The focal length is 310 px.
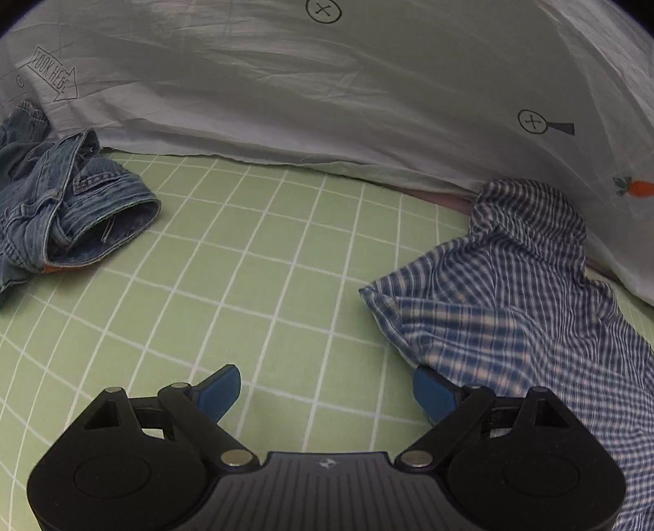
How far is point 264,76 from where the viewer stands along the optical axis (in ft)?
0.696

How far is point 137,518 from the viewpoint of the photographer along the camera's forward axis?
0.118ft

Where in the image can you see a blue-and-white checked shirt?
(511, 311)

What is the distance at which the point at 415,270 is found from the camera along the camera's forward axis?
0.207m

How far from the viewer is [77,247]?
180 millimetres

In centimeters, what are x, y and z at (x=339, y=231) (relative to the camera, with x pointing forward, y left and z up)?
(24.5, -0.9, 5.4)

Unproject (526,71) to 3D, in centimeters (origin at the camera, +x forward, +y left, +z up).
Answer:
(13.7, -14.3, 16.2)

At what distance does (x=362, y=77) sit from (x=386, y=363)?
0.224 metres

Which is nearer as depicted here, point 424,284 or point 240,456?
point 240,456

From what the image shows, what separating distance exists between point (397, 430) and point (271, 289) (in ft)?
0.407

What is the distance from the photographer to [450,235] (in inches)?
10.42

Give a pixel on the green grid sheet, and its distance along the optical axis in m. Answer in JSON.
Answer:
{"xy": [253, 286], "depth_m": 0.207}

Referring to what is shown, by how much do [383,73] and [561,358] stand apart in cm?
27.7

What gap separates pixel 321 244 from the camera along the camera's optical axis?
235 mm

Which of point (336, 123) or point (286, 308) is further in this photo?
point (336, 123)

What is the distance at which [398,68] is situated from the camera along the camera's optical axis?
0.184 m

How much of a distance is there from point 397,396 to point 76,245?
0.874ft

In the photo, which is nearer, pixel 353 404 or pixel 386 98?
pixel 353 404

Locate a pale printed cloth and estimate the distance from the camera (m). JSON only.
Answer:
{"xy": [327, 90], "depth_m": 0.218}

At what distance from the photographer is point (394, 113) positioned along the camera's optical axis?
8.84 inches
